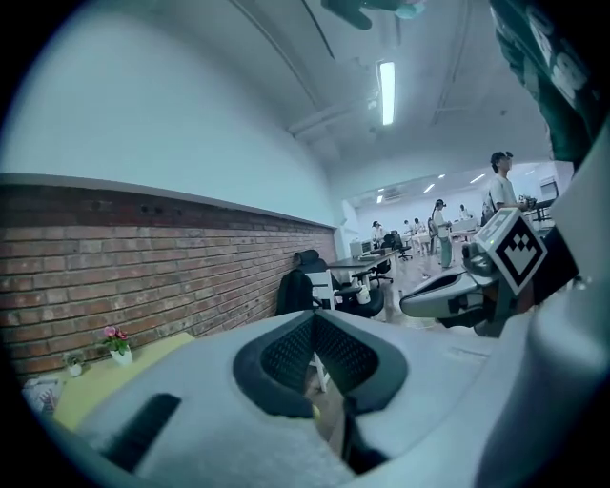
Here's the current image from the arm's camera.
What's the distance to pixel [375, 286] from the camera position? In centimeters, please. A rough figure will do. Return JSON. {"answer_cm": 282}
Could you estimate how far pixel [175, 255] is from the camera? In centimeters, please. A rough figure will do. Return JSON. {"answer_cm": 58}
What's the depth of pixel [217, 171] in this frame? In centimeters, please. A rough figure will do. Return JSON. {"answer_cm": 74}
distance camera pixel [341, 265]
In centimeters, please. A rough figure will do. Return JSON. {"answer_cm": 192}
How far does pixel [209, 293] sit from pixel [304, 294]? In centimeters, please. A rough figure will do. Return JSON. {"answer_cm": 67}
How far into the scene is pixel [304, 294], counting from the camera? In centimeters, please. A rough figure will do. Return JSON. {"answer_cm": 108}
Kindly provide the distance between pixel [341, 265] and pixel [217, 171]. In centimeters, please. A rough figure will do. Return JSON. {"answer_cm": 173}
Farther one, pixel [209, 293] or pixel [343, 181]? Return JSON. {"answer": "pixel [343, 181]"}
